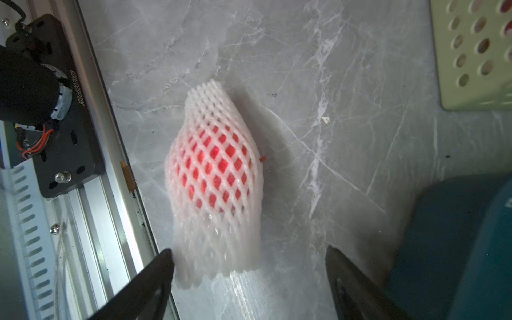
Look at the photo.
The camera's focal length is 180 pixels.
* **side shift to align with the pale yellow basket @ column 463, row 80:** 0.16m to the right
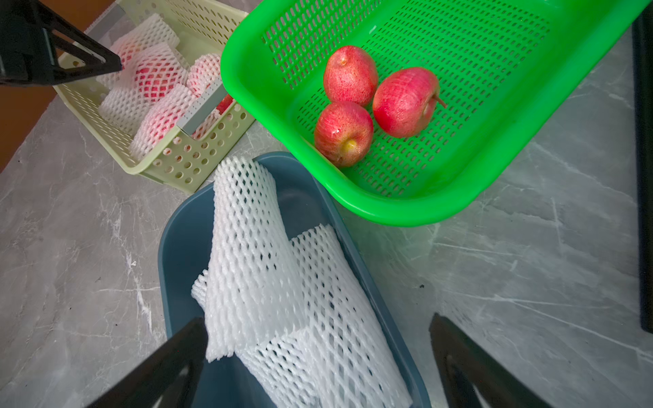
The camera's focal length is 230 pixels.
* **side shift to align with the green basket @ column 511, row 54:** 0.22m to the right
